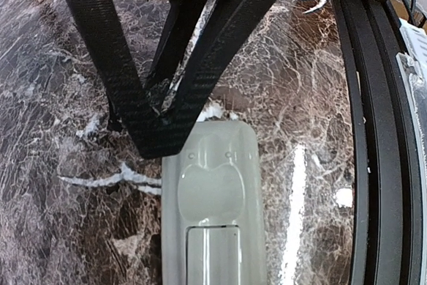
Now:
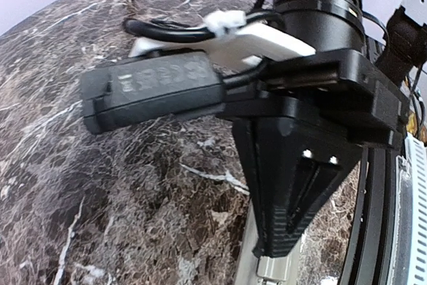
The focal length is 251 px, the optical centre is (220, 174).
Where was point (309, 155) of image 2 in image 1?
out of view
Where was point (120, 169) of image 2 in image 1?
[0, 212]
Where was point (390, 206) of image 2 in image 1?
[408, 135]
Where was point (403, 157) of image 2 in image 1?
[407, 53]
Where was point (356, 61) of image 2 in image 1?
moved
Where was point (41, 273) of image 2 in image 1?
out of view
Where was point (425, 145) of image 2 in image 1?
out of view
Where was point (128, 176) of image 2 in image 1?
[9, 219]
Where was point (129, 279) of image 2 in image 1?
out of view
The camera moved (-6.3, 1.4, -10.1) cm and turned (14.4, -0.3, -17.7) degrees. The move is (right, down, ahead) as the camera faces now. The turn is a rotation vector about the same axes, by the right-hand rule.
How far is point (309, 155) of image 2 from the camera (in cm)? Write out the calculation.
In image 1: out of view, so can't triangulate
Depth by eye ≈ 11.1 cm
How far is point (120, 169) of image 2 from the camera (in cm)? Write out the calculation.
In image 1: (0, 212)
Lens distortion: too large to triangulate
Depth by eye ≈ 22.4 cm
